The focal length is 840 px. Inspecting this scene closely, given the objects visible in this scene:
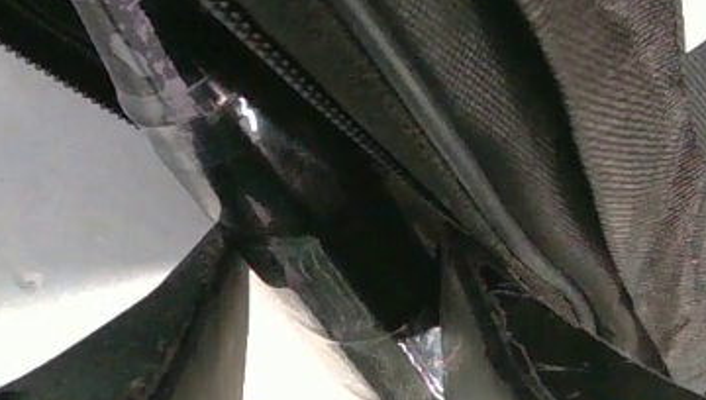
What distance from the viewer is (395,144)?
0.124m

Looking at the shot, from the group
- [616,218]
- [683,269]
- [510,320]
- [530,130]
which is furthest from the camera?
[683,269]

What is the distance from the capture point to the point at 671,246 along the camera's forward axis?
17.1 centimetres

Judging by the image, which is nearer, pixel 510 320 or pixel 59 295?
pixel 510 320

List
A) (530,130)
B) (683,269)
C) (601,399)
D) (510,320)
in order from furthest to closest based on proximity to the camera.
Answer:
(683,269)
(530,130)
(510,320)
(601,399)

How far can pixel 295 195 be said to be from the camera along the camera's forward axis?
126 millimetres

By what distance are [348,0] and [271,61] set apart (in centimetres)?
1.5

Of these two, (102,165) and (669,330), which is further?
(669,330)

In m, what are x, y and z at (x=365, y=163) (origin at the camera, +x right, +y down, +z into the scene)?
(0.002, -0.006, 0.132)

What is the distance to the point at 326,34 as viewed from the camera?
108mm

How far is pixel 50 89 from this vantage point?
0.126 metres

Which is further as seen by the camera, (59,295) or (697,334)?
(697,334)

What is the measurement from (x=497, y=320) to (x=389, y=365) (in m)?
0.047

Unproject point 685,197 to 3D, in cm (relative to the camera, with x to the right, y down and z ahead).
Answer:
(6.5, -0.1, 16.6)

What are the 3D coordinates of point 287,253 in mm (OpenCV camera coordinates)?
(-10, 8, 131)

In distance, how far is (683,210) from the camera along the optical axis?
6.64 inches

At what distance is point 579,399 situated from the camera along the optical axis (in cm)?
7.7

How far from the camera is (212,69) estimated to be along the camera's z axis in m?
0.116

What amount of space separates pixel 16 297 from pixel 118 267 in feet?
0.055

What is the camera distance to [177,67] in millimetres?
114

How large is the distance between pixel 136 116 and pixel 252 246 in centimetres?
2.7

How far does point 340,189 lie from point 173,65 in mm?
32

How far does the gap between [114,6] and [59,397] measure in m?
0.053
